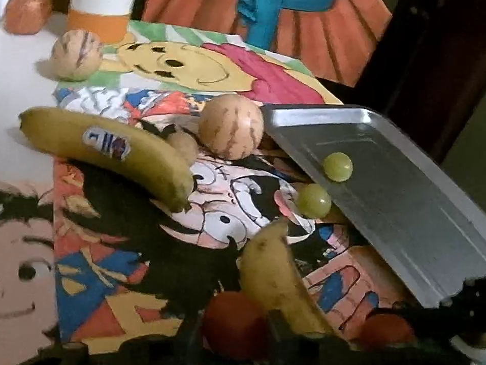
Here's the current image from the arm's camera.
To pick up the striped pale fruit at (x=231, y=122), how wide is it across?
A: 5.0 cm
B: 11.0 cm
A

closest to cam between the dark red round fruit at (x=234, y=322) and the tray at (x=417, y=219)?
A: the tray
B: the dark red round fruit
B

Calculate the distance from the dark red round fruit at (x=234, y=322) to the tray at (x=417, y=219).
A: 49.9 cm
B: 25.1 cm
B

